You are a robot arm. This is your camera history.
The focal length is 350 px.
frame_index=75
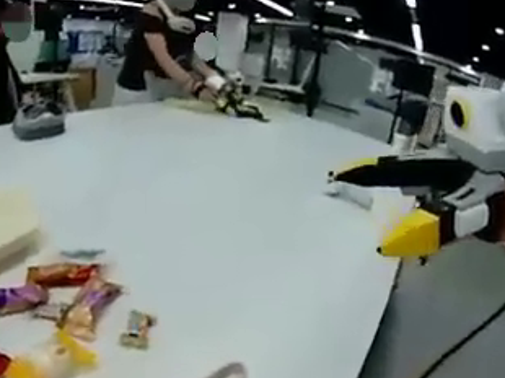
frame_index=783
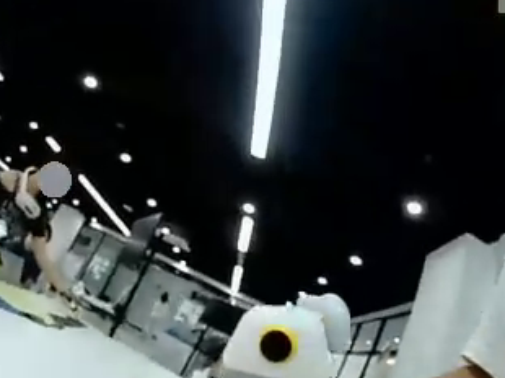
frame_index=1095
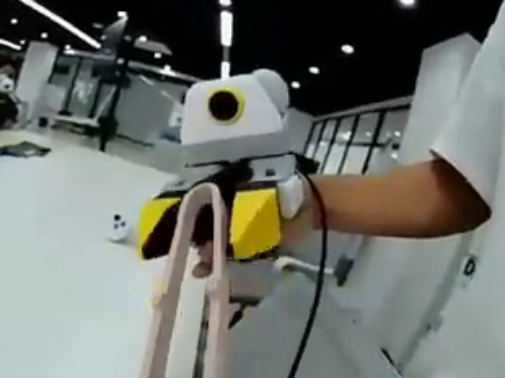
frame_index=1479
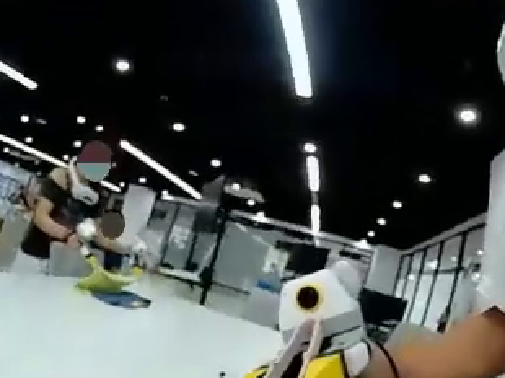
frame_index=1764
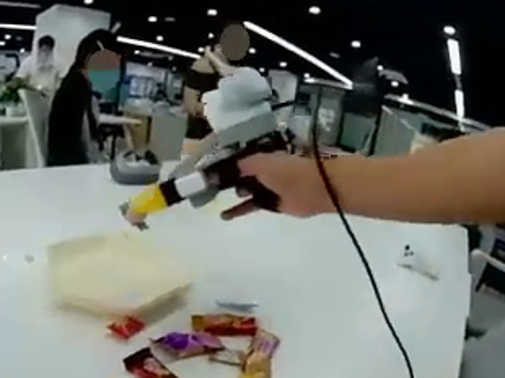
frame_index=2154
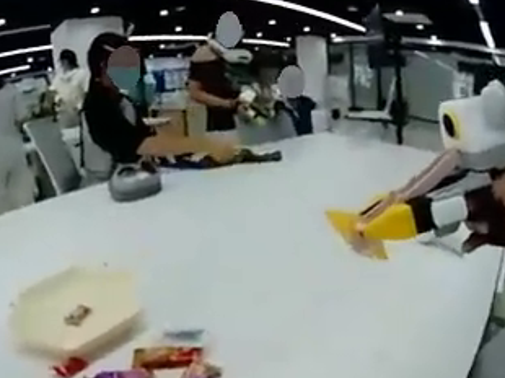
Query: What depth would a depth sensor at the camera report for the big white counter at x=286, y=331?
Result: 44.0cm from the camera.
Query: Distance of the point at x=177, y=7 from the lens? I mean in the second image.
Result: Close to 224.2cm.
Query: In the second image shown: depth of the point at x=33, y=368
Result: Depth: 59.0cm.
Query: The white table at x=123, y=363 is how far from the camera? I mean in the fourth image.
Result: The depth is 67.2cm.
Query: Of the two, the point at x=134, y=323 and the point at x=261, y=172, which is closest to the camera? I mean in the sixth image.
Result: the point at x=134, y=323
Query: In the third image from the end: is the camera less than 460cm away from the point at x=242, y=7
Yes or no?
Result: Yes.
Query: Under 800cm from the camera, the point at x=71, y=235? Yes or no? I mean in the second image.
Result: Yes.
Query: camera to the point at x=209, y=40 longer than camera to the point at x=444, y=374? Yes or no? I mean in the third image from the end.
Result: Yes.
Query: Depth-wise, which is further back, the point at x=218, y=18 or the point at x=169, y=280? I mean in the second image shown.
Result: The point at x=169, y=280 is deeper.
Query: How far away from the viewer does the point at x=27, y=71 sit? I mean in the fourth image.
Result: I'd say 374.7cm.
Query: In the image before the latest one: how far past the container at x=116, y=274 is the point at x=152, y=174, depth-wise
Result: Close to 54.4cm.
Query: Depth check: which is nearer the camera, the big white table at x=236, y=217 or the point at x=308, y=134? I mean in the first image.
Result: That would be the big white table at x=236, y=217.
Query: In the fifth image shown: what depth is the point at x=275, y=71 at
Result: Close to 587.5cm.
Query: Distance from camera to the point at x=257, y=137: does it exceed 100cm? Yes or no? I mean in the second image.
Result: Yes.
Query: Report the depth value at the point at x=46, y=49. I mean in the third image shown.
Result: 504.1cm, roughly.
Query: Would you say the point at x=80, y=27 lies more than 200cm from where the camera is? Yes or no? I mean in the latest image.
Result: Yes.
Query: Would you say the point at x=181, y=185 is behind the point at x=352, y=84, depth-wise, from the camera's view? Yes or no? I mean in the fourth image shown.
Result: Yes.
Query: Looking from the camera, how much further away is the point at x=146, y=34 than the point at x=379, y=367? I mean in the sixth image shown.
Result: Estimated 493.1cm.
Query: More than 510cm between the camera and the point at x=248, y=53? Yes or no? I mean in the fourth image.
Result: No.
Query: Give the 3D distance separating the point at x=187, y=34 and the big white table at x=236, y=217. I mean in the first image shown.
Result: It comes to 133.0cm.
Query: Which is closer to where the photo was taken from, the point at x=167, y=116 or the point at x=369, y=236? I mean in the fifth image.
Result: The closer one is the point at x=369, y=236.
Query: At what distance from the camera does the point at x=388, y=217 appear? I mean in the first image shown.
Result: Roughly 73.7cm.
